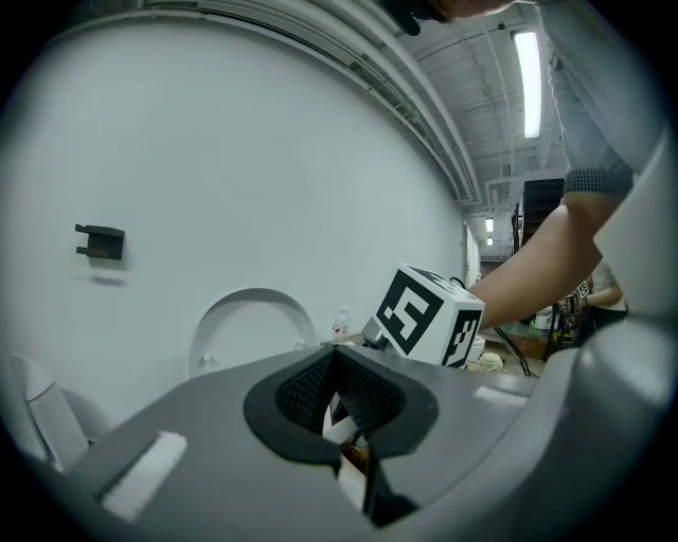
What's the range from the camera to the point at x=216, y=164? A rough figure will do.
Around 0.5 m
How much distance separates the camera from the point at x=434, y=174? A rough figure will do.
Around 1.7 m
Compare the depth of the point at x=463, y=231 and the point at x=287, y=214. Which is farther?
The point at x=463, y=231
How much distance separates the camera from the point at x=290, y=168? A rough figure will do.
Around 0.6 m
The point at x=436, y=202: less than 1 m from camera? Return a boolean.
False
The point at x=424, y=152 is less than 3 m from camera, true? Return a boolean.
True
